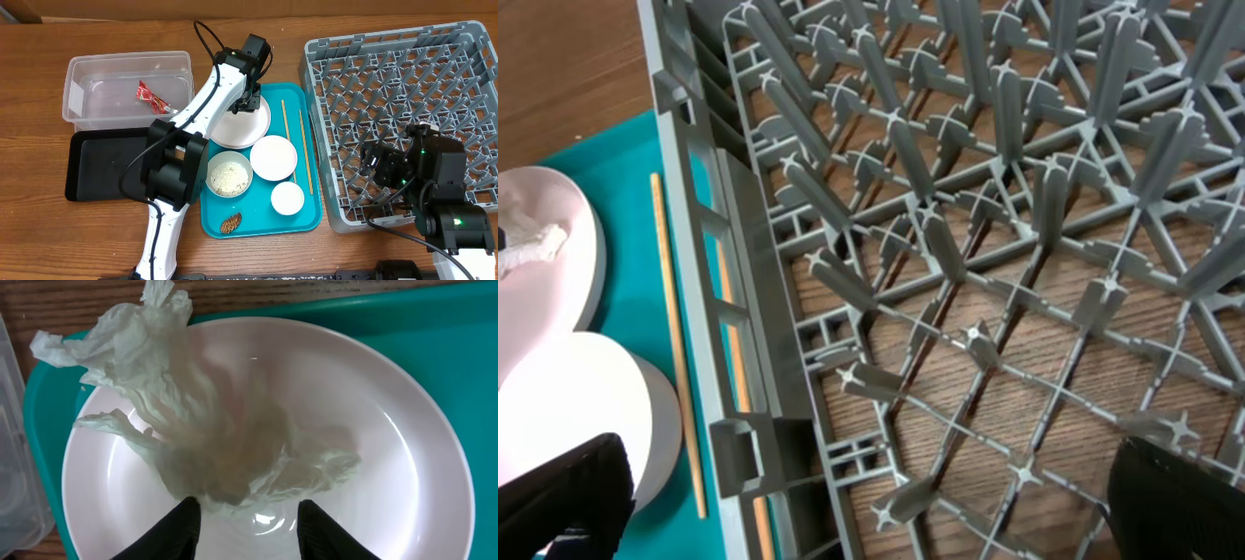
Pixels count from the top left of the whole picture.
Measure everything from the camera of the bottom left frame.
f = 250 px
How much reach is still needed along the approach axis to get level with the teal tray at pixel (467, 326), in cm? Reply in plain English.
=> The fingertips would draw level with the teal tray at pixel (467, 326) after a forward move of 4.2 cm.
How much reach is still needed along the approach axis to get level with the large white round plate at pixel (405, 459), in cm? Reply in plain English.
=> The fingertips would draw level with the large white round plate at pixel (405, 459) after a forward move of 2.2 cm.
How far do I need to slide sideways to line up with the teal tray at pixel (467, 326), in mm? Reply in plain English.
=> The side-to-side move that centers the gripper on the teal tray at pixel (467, 326) is 93 mm to the right.
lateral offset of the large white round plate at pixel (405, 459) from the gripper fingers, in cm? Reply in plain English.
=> Seen from the wrist camera, the large white round plate at pixel (405, 459) is offset from the fingertips by 7.0 cm to the right.
